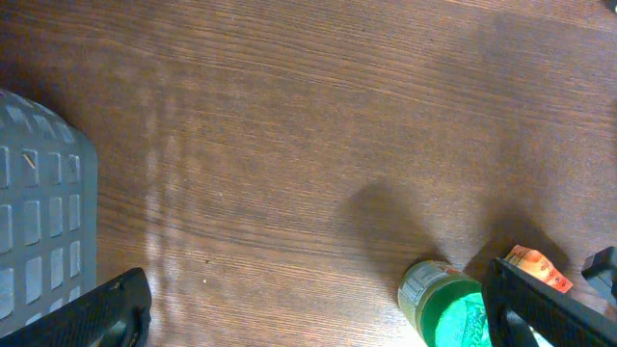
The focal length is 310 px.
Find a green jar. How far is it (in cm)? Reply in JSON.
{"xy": [440, 293], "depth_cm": 23.8}
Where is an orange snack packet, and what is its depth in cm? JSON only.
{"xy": [525, 258], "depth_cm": 28.5}
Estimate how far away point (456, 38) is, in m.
0.307
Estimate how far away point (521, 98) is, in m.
0.311
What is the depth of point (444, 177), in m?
0.307
